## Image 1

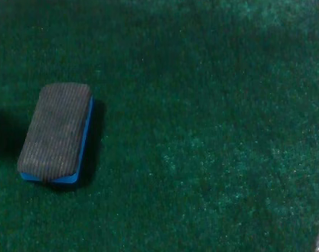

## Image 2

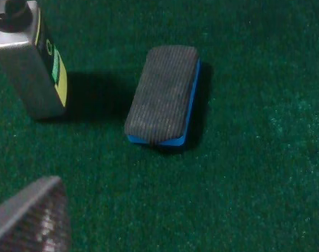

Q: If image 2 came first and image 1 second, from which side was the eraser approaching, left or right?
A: right
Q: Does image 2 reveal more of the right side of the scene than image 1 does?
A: no
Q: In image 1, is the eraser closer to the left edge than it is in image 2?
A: yes
